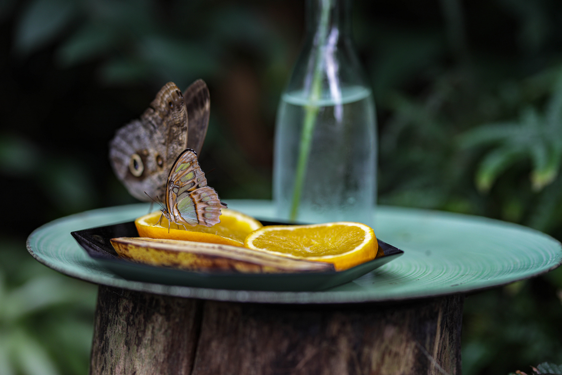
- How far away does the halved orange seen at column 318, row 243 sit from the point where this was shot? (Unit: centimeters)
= 46.2
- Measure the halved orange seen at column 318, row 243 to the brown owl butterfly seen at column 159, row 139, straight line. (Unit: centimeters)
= 12.6
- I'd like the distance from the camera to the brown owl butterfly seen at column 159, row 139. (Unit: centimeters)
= 49.4
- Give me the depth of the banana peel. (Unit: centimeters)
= 39.1
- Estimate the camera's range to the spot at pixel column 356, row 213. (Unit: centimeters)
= 57.5
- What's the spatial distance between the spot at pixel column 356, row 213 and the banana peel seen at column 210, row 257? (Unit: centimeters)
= 20.7
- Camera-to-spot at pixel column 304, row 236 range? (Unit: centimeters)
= 46.6
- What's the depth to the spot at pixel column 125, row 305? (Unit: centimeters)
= 45.3
